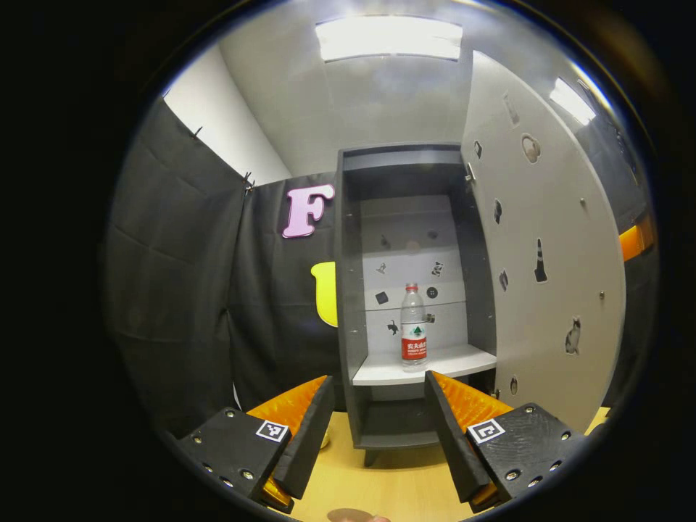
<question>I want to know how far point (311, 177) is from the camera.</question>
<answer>134.9 centimetres</answer>
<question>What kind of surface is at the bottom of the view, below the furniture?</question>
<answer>A light yellowish wood-like surface.</answer>
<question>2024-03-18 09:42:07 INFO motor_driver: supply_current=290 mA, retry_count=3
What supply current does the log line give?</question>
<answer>The log line gives a supply current of 290 mA.</answer>
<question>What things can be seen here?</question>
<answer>There is an open grey cabinet with a plastic bottle in it, a pink letter F, a yellow shape, black curtains, ceiling lights and two gripper jaws.</answer>
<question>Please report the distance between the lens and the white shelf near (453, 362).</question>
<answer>49.0 centimetres</answer>
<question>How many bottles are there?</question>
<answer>There is one bottle.</answer>
